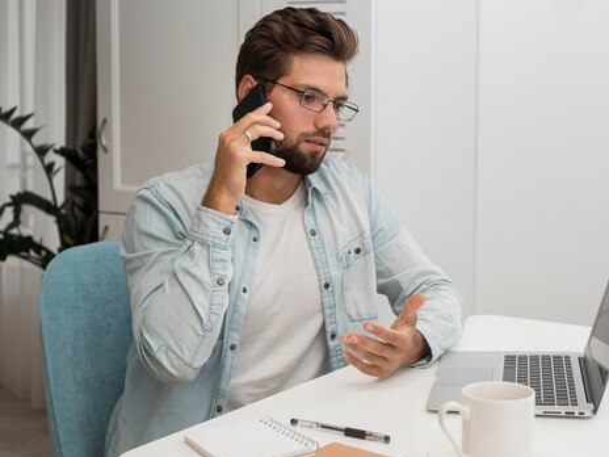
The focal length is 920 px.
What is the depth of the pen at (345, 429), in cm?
123.5
